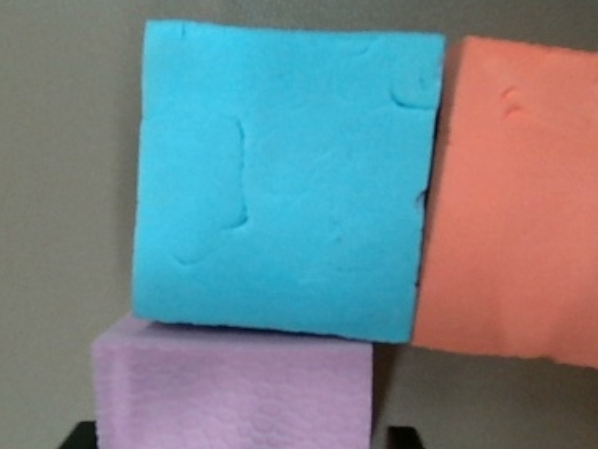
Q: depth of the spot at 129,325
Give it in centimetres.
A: around 13.5 centimetres
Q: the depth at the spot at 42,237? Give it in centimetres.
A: around 19.1 centimetres
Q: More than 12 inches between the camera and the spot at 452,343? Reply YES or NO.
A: NO
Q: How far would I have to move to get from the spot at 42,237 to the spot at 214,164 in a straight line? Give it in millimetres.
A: around 92 millimetres
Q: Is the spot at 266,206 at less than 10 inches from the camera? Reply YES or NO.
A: YES
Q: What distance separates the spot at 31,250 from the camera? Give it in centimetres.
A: around 19.2 centimetres
